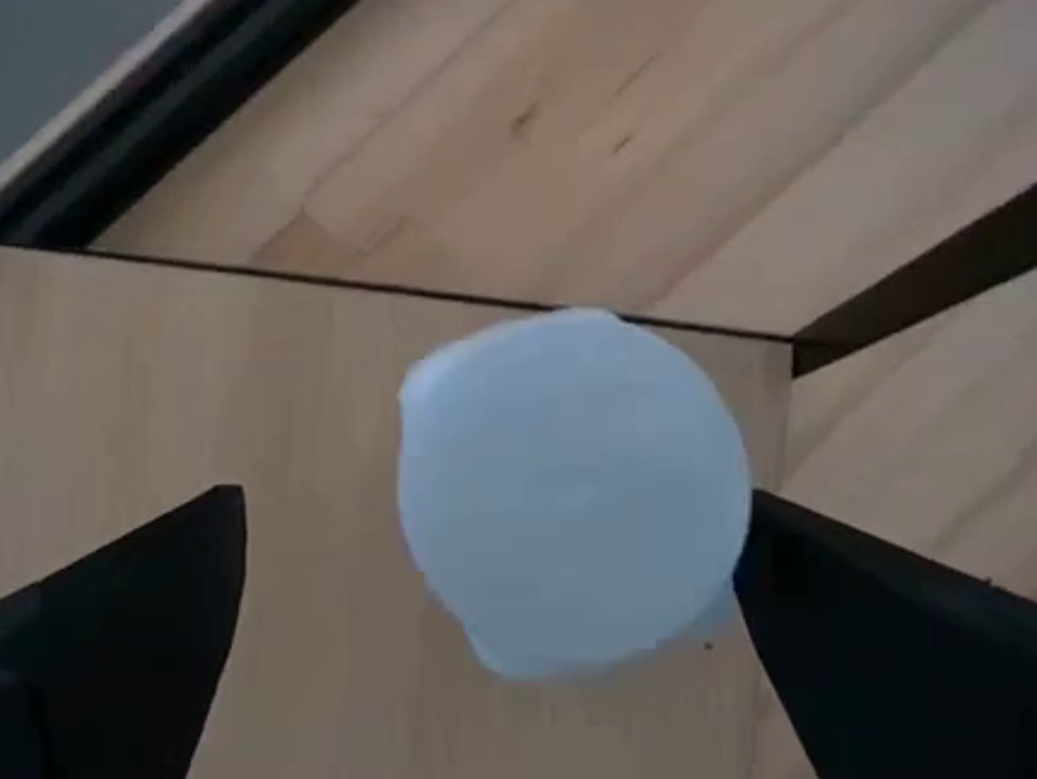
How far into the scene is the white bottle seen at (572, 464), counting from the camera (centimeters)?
8.3
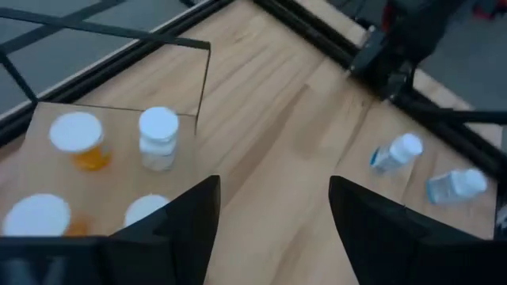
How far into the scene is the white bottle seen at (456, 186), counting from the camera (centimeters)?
43.7
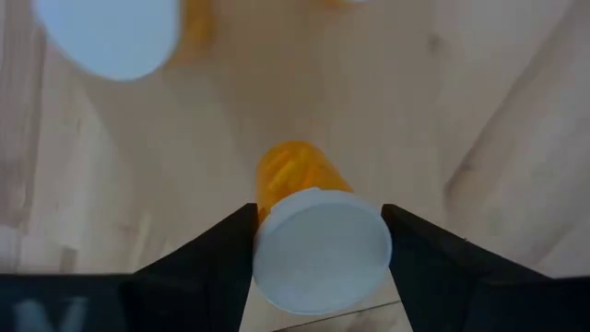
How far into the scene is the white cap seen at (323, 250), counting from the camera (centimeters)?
9.1
